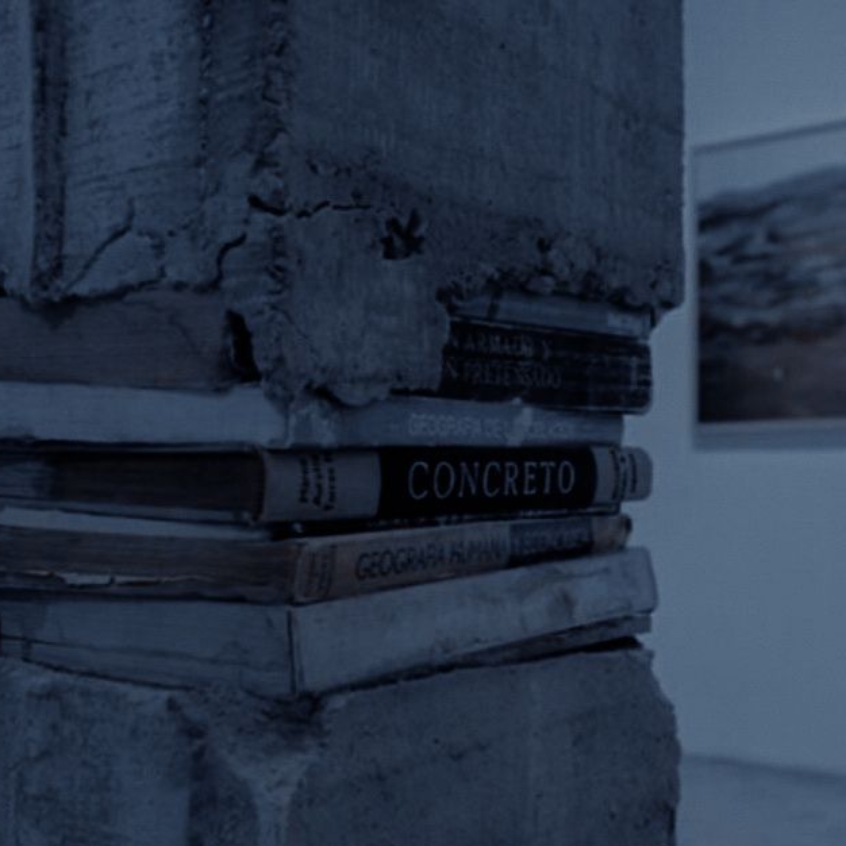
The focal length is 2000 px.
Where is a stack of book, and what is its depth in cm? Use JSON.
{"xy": [264, 496], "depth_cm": 64.4}
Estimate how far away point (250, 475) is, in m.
0.647
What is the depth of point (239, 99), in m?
0.650
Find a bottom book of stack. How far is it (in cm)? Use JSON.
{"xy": [285, 623], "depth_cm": 64.3}
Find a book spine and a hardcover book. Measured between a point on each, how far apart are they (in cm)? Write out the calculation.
Book spine: at (449, 481), depth ~ 71.3 cm
Hardcover book: at (283, 479), depth ~ 64.9 cm
Offset in the image plane ~ 5.7 cm
Depth offset = 71.3 - 64.9 = 6.4 cm
Straight-line distance = sqrt(offset in the image plane**2 + depth offset**2) = sqrt(5.7**2 + 6.4**2) = 8.6 cm
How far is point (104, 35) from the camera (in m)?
0.686
